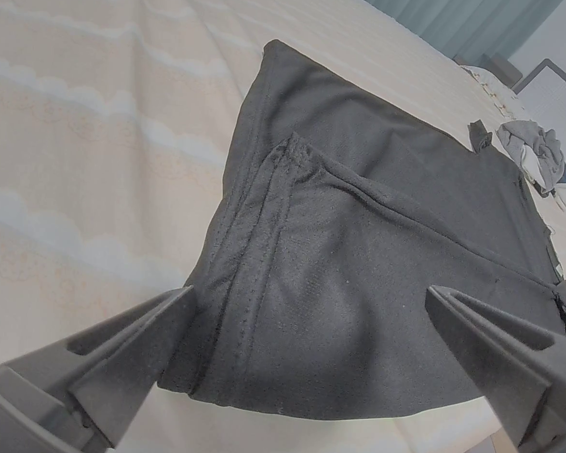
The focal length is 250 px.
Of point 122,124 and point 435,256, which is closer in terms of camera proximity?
point 122,124

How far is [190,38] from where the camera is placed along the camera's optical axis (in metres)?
0.17

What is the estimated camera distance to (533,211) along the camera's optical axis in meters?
0.37

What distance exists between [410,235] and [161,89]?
0.654 ft

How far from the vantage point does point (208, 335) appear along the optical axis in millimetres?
102

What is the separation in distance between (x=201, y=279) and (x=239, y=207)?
0.136ft

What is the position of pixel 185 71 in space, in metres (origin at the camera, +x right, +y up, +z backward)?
(-0.076, 0.112, -0.159)

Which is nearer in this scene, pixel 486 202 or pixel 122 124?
pixel 122 124

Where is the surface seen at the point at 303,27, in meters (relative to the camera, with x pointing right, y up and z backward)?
(0.024, 0.287, -0.291)

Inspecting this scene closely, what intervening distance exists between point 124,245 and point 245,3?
0.35m

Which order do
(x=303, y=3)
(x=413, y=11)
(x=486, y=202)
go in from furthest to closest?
1. (x=413, y=11)
2. (x=303, y=3)
3. (x=486, y=202)

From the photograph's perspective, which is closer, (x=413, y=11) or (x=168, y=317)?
(x=168, y=317)

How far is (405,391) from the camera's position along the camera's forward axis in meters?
0.12

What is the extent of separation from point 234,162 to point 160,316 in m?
0.09

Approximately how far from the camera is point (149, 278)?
0.333ft

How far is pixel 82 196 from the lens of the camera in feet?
0.33

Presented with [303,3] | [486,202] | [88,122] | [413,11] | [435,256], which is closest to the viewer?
[88,122]

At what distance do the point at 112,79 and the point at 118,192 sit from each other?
84 mm

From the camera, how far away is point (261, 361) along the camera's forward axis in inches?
4.02

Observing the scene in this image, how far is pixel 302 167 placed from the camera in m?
0.15

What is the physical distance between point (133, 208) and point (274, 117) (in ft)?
0.36

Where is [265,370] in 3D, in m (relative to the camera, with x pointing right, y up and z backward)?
(-0.008, -0.060, -0.101)

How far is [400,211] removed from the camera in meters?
0.17
